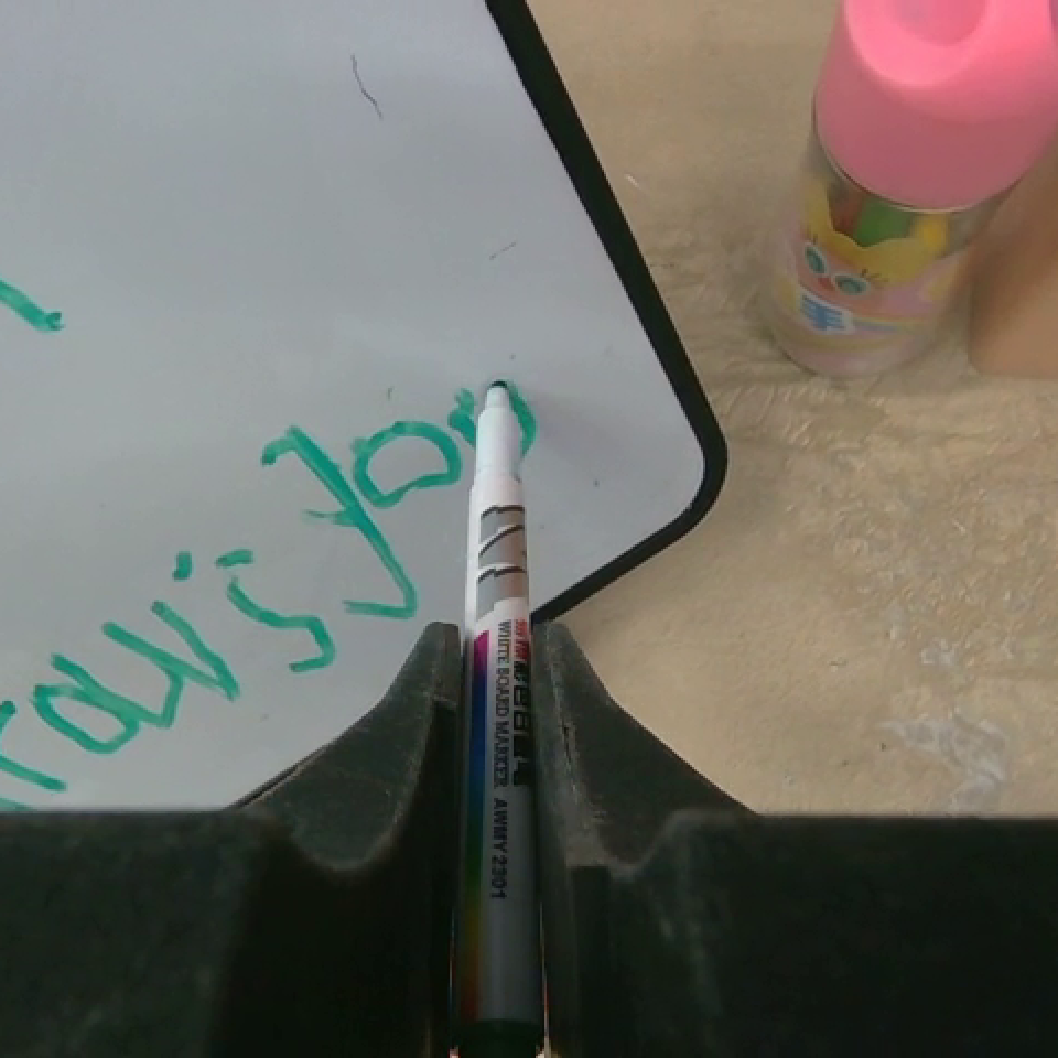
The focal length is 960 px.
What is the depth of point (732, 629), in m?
0.256
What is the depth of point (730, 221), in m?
0.276
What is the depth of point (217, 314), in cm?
16.2
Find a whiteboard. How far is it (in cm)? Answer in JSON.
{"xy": [54, 281], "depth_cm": 15.2}
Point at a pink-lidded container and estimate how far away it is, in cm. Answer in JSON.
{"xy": [955, 76], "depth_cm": 14.2}
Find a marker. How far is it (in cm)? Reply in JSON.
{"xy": [494, 946], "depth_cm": 9.1}
